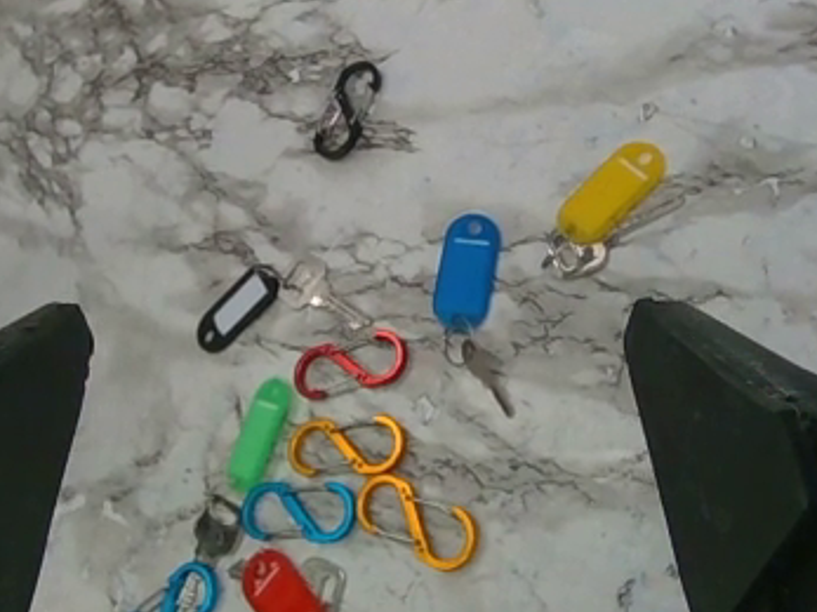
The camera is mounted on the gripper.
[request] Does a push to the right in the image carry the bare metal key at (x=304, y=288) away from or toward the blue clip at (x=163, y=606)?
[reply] away from
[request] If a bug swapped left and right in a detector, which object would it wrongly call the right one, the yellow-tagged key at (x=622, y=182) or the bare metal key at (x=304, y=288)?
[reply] the bare metal key
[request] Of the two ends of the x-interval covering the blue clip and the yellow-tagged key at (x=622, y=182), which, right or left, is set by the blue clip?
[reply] left
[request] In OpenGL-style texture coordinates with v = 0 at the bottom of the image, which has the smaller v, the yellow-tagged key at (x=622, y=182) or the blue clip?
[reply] the blue clip
